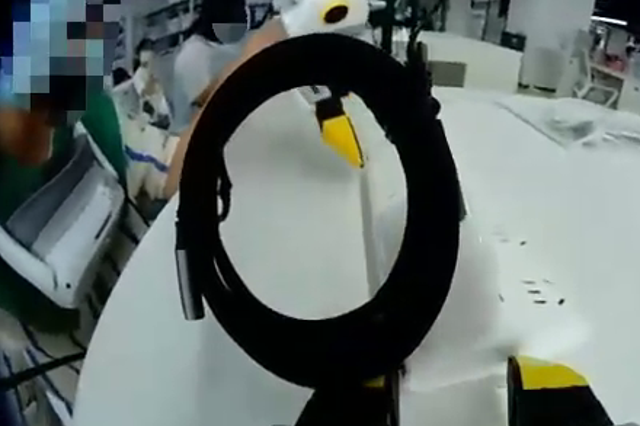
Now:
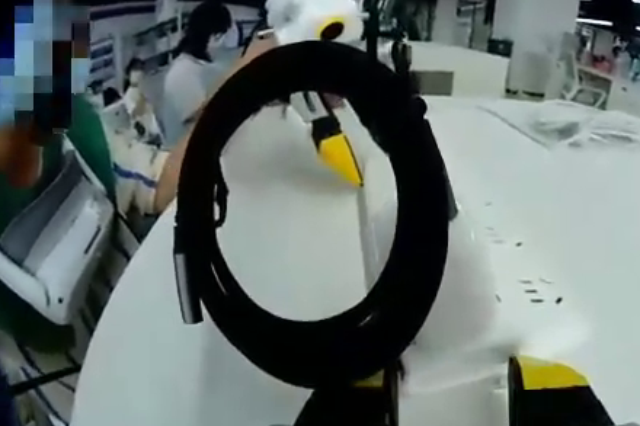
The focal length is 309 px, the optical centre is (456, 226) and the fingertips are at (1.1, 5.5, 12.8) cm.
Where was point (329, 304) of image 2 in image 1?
[333, 301]
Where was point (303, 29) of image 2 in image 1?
[307, 12]
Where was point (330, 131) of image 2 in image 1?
[333, 112]
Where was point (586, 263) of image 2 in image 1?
[596, 264]
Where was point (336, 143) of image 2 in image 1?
[339, 124]
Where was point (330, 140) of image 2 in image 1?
[333, 121]
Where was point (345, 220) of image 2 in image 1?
[348, 209]
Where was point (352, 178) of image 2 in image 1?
[354, 159]
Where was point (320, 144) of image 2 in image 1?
[323, 125]
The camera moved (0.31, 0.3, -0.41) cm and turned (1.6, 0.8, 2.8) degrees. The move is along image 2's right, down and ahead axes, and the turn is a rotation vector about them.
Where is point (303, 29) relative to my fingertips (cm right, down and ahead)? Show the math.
Same point in image 1: (307, 12)
Lens distortion: too large to triangulate
Depth ≈ 19.2 cm
Right of the camera ≈ -12.6 cm
Down from the camera ≈ -16.2 cm
Offset = (right, down, depth) - fingertips = (-12.6, -16.2, 19.2) - (1.1, 5.5, 12.8) = (-13.7, -21.7, 6.4) cm
Would the fingertips close on that exact spot? no
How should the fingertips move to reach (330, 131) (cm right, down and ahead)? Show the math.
Same point in image 1: (333, 112)
Lens distortion: too large to triangulate
Depth ≈ 24.1 cm
Right of the camera ≈ -10.8 cm
Down from the camera ≈ -8.2 cm
Offset = (right, down, depth) - fingertips = (-10.8, -8.2, 24.1) - (1.1, 5.5, 12.8) = (-11.9, -13.7, 11.3) cm
Would the fingertips close on that exact spot? no
